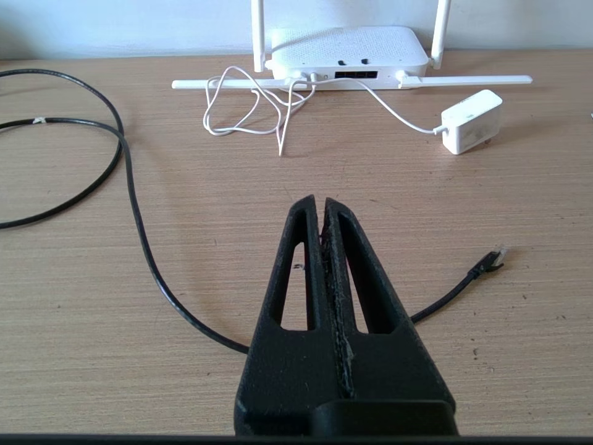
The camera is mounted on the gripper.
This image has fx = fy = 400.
- Please identify which of the white adapter at (x=472, y=120) and the router at (x=348, y=52) is nearest the camera.
- the white adapter
- In this picture, how far from the camera is the surface at (x=554, y=106)?
- 50.2 centimetres
- closer one? the surface at (x=572, y=146) / the surface at (x=569, y=398)
- the surface at (x=569, y=398)
